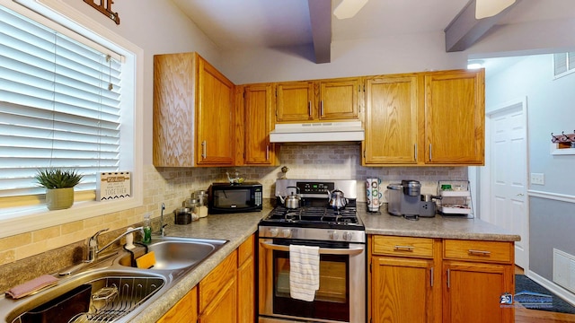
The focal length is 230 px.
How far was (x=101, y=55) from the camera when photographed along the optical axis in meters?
1.37

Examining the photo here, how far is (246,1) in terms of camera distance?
5.92 feet

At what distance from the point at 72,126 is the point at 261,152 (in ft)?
4.59

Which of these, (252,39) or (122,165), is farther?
(252,39)

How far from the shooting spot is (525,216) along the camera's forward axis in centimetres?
281

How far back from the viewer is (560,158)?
2400 millimetres

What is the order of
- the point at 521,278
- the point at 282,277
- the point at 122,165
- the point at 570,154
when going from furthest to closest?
1. the point at 521,278
2. the point at 570,154
3. the point at 282,277
4. the point at 122,165

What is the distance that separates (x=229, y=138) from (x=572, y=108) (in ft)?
11.1

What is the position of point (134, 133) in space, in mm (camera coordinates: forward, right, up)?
(1488, -983, 182)

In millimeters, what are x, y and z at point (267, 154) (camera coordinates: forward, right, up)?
(2293, -200, 67)

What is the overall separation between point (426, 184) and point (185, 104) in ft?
7.52

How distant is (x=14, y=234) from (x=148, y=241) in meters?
0.59

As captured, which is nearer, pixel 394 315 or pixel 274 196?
pixel 394 315

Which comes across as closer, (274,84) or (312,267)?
(312,267)

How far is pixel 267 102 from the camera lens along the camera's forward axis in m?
2.29

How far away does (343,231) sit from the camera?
1703mm

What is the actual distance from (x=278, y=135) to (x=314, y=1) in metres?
1.02

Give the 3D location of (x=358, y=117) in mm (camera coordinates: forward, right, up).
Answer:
(2127, 655, 408)

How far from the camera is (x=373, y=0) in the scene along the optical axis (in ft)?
5.86

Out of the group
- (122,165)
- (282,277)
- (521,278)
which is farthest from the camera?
(521,278)

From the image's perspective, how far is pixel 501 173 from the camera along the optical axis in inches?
130

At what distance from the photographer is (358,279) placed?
1692mm

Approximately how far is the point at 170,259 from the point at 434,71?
8.40 feet
